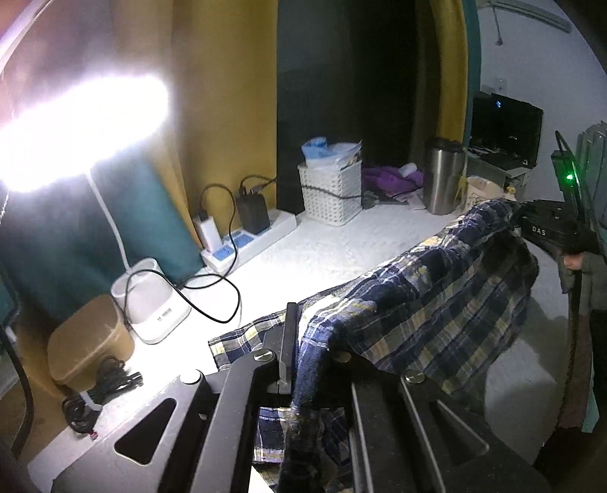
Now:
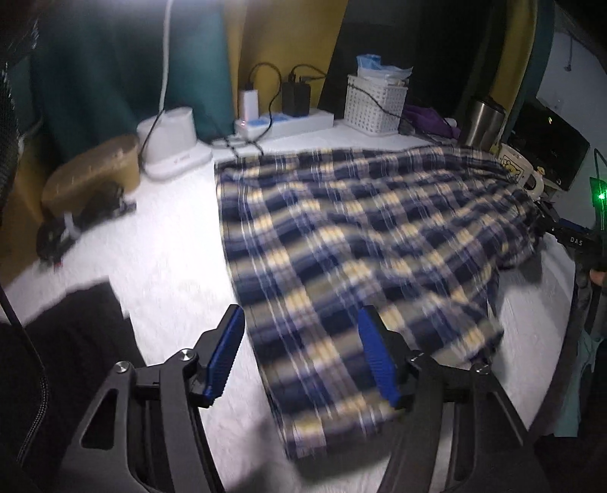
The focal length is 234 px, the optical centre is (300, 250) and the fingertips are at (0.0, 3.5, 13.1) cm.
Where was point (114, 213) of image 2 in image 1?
[123, 386]
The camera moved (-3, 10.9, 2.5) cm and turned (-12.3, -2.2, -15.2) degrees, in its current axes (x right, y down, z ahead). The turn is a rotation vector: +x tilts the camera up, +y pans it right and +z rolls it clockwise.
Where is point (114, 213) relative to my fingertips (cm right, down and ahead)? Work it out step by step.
Match in image 1: (123, 386)
Lens distortion: too large to triangulate
Estimated depth ≈ 21.0 cm
Right of the camera ≈ -22.2 cm
Down from the camera ≈ -4.5 cm
Offset = (right, down, depth) - fingertips = (-22.2, -4.5, 21.0) - (0.0, 3.5, 13.1) = (-22.2, -8.0, 7.9) cm
Would closing now pinch that exact spot? no
